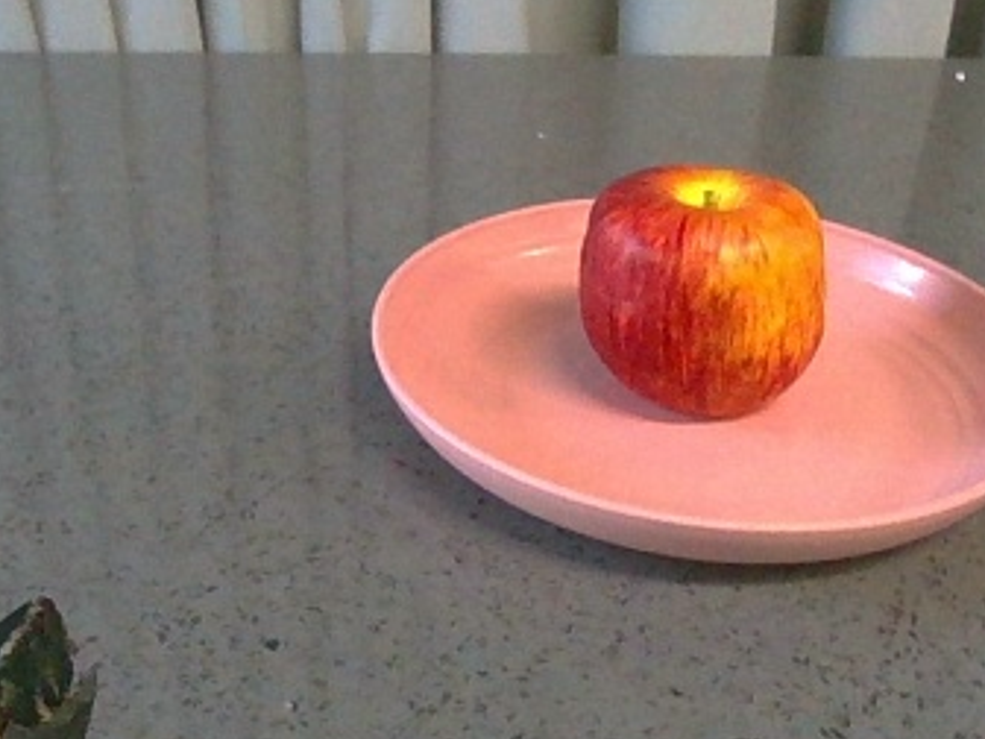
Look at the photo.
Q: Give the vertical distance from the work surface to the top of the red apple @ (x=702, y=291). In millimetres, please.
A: 68 mm
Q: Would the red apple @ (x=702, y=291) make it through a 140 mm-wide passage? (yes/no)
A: yes
